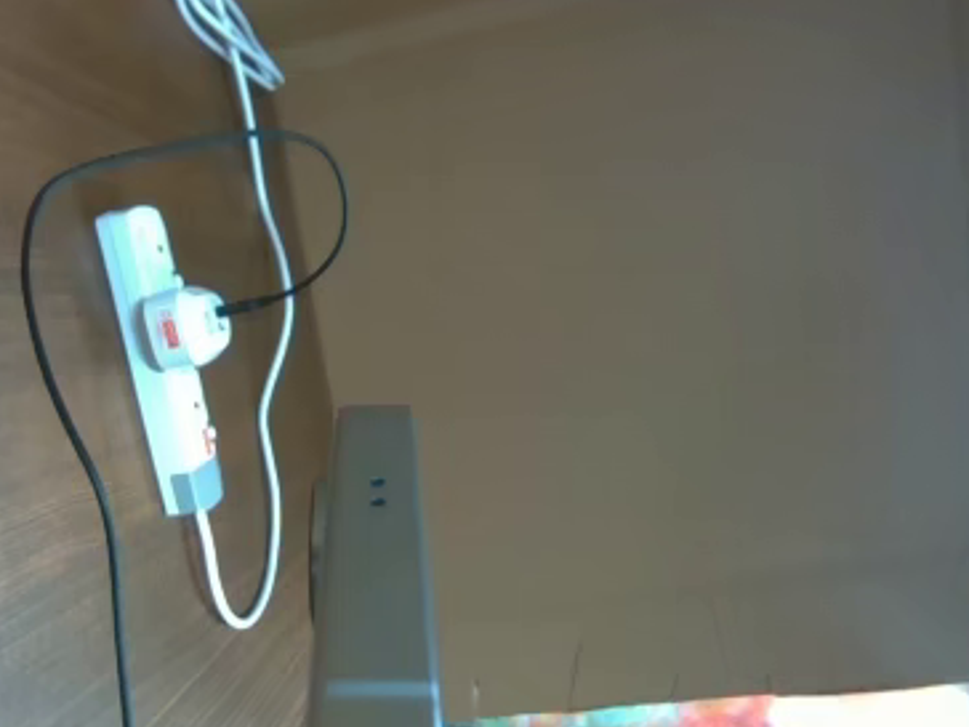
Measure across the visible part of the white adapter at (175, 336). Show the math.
True size ≈ 20.4 cm
Endpoints: (145, 207), (215, 502)
Apparent size = √((215 - 145)² + (502 - 207)²) = 303 px
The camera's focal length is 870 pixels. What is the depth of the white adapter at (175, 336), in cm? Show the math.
Distance from the camera = focal length × true size / apparent size = 870 × 20.4 / 303 = 58.6 cm
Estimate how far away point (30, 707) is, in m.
0.431
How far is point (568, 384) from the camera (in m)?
0.911
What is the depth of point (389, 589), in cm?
9.4
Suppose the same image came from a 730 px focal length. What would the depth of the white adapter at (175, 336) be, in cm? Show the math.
Distance from the camera = focal length × true size / apparent size = 730 × 20.4 / 303 = 49.1 cm
